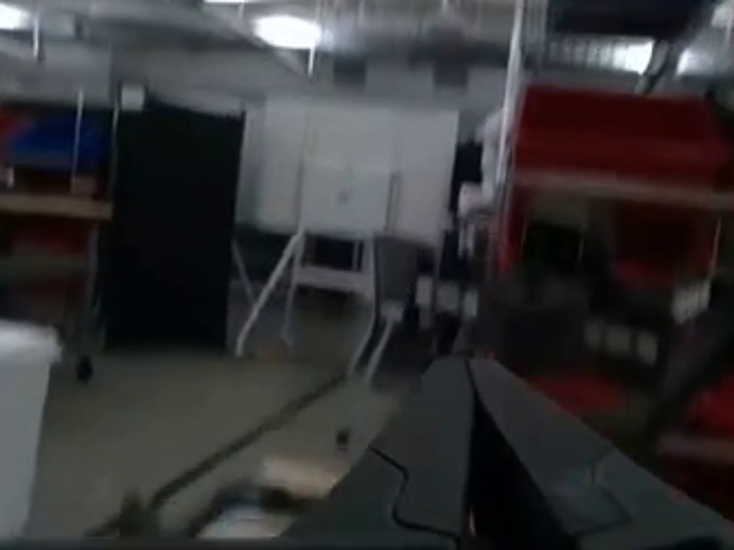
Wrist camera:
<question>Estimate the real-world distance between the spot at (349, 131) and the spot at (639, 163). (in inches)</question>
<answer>149.7</answer>
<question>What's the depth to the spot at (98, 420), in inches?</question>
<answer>139.8</answer>
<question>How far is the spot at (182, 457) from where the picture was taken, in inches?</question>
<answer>124.9</answer>
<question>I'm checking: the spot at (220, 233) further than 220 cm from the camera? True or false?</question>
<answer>true</answer>
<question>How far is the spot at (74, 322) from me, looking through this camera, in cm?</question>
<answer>440.4</answer>
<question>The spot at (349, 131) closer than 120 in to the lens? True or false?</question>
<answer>false</answer>
